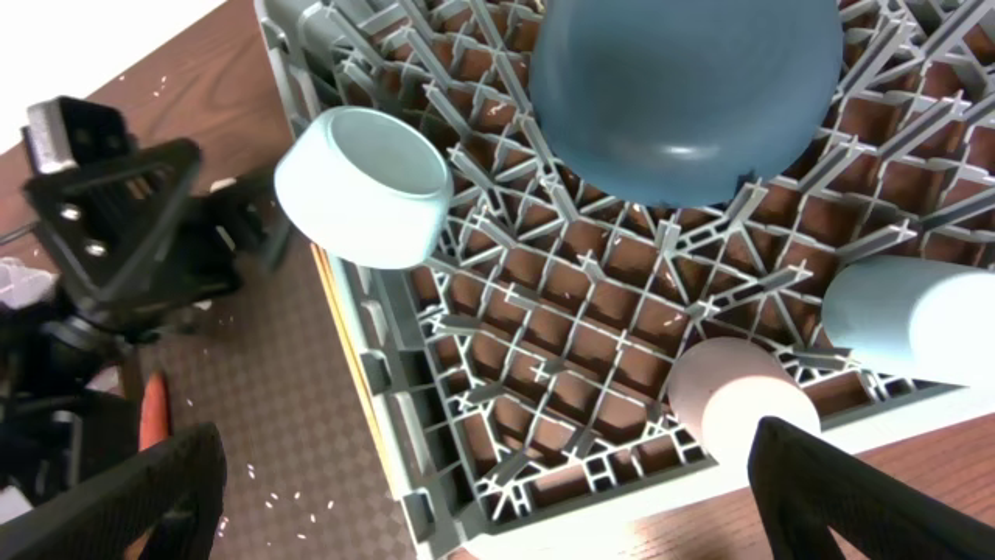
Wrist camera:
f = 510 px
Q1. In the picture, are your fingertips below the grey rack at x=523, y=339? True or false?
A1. True

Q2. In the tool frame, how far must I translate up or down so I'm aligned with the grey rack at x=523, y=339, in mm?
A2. Down: 141 mm

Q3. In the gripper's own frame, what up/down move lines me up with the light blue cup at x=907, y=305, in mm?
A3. Down: 46 mm

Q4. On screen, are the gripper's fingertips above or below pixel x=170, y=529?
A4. Above

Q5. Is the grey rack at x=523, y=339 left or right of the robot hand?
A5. Right

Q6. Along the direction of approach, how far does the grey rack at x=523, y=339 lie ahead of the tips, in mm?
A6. 274 mm

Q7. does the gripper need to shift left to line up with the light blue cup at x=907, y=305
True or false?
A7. False

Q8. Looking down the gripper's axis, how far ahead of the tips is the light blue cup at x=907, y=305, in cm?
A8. 15.1 cm

